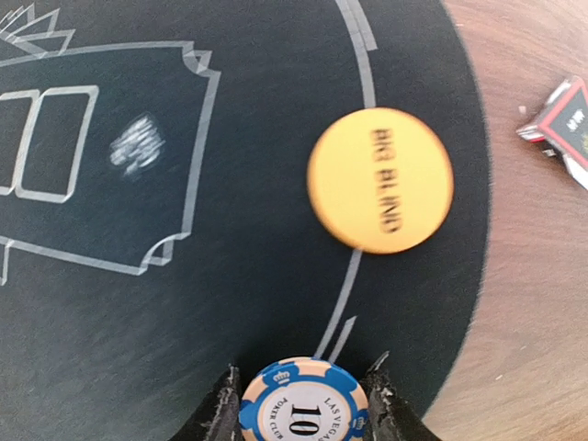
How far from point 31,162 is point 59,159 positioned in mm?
17

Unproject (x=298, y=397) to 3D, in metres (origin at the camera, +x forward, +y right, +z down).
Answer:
(0.080, 0.000, 0.052)

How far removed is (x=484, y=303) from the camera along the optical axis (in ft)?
0.34

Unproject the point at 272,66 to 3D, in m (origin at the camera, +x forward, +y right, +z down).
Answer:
(0.103, -0.009, -0.055)

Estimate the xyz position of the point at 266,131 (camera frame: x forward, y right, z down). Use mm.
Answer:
(101, -11, -29)

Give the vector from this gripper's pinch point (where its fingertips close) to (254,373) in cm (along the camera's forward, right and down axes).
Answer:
(0.2, -1.6, -0.3)

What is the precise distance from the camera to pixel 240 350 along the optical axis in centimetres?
9.4

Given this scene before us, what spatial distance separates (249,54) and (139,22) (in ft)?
0.18

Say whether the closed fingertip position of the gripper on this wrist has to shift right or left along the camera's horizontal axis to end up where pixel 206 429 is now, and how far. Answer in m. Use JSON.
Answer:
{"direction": "left", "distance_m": 0.023}

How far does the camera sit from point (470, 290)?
0.10 m

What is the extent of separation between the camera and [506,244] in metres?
0.11

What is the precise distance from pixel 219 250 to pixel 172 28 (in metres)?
0.09

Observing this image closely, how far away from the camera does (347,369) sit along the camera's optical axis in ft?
0.32

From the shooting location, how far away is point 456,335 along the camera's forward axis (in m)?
0.10

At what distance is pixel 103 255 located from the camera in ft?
0.31

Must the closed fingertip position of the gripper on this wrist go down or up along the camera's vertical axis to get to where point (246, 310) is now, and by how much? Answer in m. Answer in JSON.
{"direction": "up", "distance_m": 0.025}

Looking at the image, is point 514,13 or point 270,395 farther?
point 514,13

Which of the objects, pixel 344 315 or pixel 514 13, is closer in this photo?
pixel 344 315

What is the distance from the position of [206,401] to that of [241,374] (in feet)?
0.08

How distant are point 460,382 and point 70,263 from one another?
0.16 m

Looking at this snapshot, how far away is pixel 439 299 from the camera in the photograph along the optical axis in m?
0.10

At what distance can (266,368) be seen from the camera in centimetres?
8.4

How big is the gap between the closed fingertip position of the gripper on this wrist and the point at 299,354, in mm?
11

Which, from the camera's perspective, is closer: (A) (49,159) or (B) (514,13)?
(A) (49,159)

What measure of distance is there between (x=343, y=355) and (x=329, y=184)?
0.06 meters
